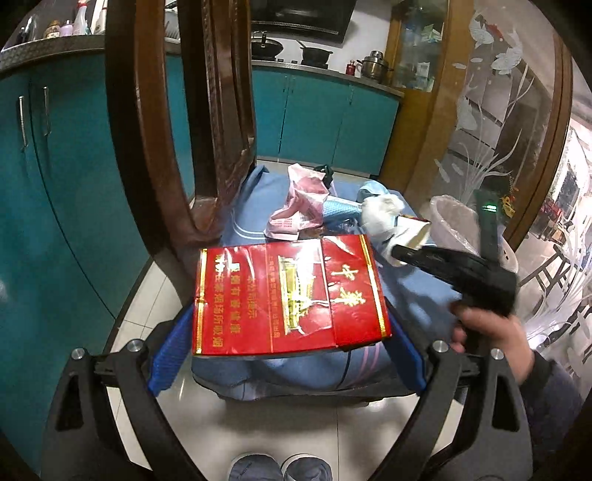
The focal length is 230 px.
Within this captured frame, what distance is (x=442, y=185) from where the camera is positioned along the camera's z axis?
38.75 inches

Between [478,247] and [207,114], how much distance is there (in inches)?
27.19

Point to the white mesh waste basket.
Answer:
(450,222)

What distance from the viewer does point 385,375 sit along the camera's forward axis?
252 millimetres

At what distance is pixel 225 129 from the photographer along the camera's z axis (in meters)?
0.26

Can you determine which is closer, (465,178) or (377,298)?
(377,298)

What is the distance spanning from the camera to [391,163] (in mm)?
1591

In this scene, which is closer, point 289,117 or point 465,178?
point 465,178

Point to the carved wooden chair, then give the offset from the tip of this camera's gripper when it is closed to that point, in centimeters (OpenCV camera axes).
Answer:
(207, 121), offset (-8.4, -15.8, 7.6)

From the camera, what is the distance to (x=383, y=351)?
0.23m

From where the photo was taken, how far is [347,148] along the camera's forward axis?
1.64 meters

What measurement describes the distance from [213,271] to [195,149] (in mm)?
172

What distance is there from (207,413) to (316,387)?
1.331 feet

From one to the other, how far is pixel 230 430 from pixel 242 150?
63.6 cm

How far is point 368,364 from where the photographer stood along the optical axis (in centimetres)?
22.8

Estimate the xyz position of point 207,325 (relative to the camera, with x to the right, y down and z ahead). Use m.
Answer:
(-0.035, 0.038, 0.091)

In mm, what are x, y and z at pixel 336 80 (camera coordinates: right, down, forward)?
(355, -1126, 1305)

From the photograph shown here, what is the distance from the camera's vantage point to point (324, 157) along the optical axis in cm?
170.0

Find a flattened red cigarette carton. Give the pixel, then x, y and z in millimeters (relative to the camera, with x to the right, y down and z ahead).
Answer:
(289, 295), at (1, 25, 99)

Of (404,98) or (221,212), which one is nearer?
(221,212)

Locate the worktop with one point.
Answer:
(258, 199)
